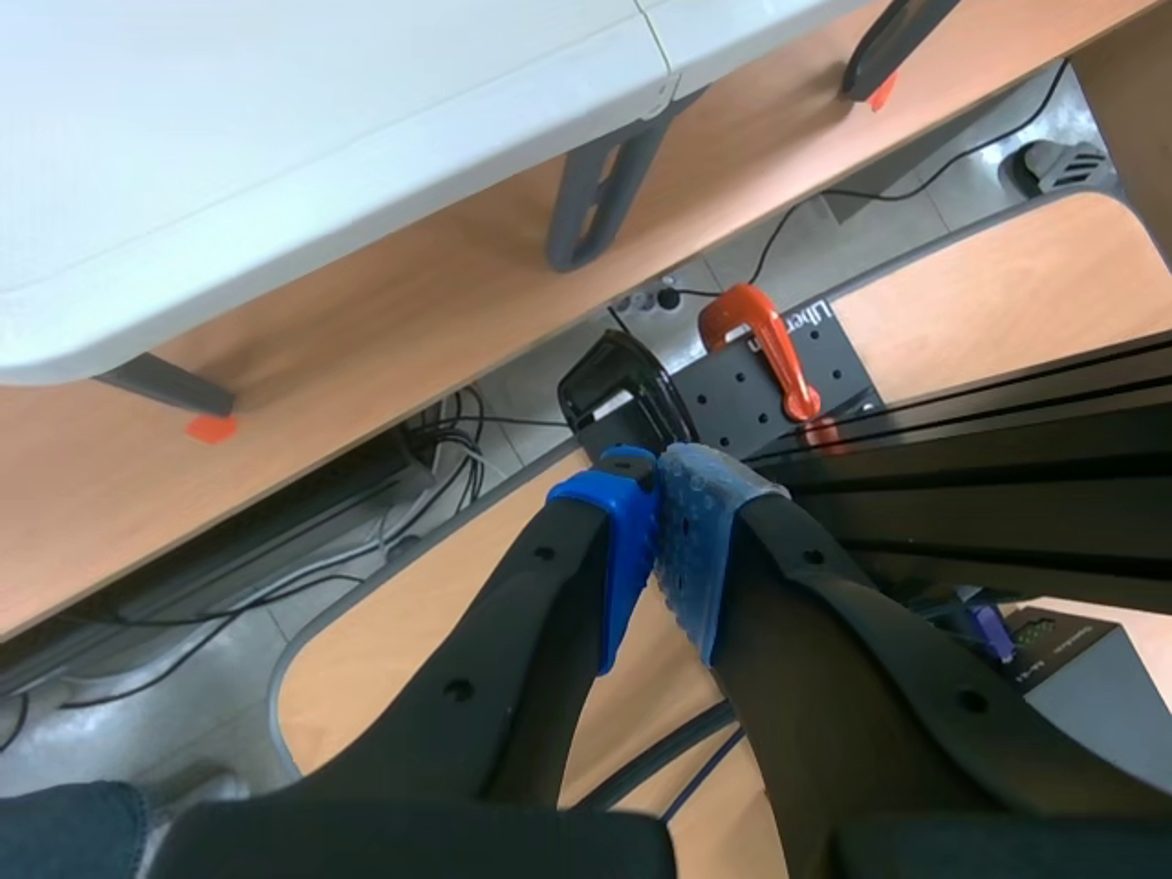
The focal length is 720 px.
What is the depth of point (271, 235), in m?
0.226
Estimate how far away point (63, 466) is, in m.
0.420
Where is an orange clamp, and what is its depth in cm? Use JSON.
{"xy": [766, 343], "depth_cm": 45.7}
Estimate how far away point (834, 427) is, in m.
0.373
